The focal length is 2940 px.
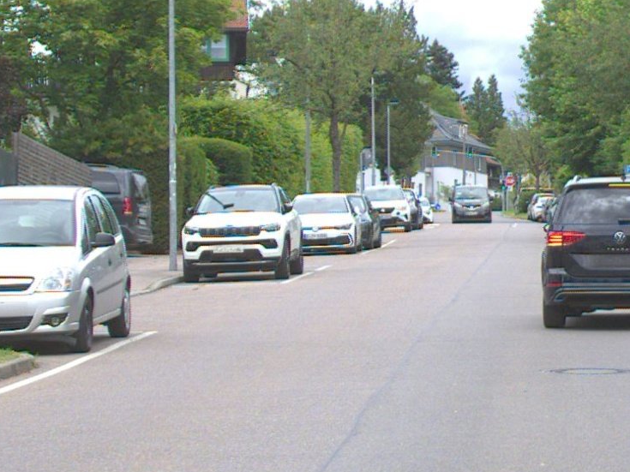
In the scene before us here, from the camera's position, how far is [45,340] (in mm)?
30218

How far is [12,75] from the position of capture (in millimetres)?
67366

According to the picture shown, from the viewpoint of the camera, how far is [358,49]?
78.0 metres

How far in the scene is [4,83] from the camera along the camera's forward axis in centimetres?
6481

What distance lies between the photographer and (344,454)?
16.7 metres

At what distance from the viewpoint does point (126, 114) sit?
228 ft

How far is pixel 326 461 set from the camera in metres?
16.4
